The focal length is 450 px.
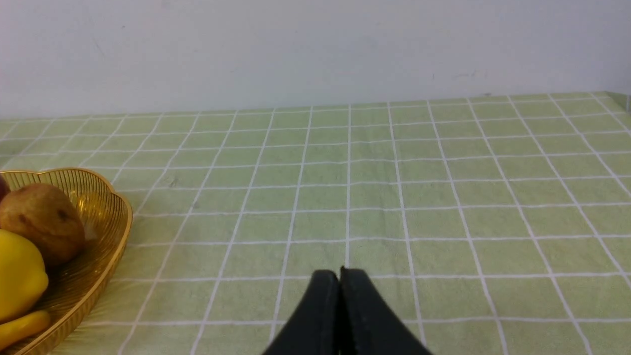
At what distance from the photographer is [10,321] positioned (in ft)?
0.96

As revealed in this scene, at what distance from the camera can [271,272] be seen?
344mm

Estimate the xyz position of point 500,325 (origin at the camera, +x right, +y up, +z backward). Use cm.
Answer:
(12.0, -9.6, -29.2)

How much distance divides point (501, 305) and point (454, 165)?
17.5cm

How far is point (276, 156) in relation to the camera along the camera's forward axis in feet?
1.59

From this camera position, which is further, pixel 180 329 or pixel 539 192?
pixel 539 192

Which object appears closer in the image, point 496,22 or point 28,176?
point 28,176

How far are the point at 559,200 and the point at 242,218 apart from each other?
0.28 m

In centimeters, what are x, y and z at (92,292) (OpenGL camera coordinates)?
(-14.5, -7.5, -29.9)

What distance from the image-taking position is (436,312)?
30.4 centimetres

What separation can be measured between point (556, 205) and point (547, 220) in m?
0.03

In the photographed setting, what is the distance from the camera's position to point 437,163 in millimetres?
454

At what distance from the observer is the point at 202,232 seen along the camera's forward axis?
38.9cm

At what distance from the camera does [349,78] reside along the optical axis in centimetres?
55.8

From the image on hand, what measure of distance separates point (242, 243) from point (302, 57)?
0.26 m

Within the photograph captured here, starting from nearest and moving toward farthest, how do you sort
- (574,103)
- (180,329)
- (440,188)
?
(180,329) → (440,188) → (574,103)

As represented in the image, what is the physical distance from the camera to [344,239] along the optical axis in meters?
0.37

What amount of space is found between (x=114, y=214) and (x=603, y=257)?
38.7 cm

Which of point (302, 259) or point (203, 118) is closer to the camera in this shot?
point (302, 259)

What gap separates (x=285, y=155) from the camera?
487mm

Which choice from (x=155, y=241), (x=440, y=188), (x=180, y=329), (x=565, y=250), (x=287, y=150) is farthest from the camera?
(x=287, y=150)

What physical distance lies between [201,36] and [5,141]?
27.0 cm

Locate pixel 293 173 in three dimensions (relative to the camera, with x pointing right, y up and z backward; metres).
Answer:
(-0.022, 0.004, -0.455)
